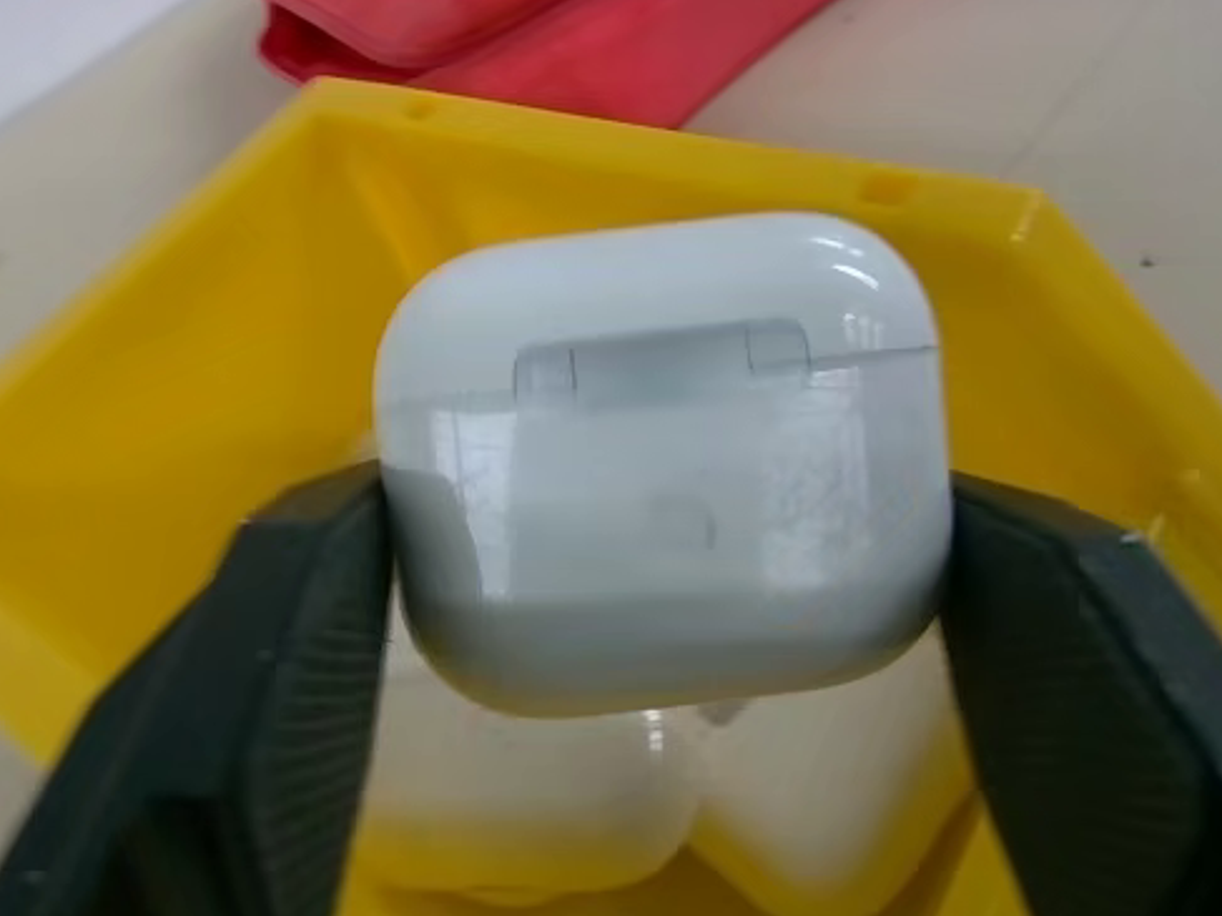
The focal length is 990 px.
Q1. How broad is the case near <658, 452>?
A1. 5.1 centimeters

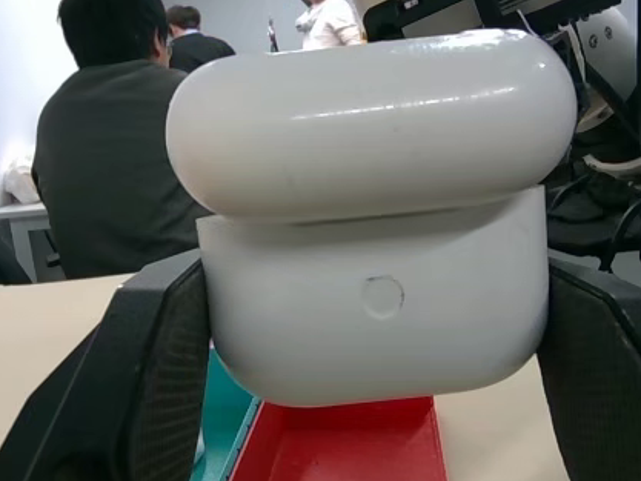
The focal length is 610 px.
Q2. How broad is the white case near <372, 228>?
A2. 5.1 centimeters

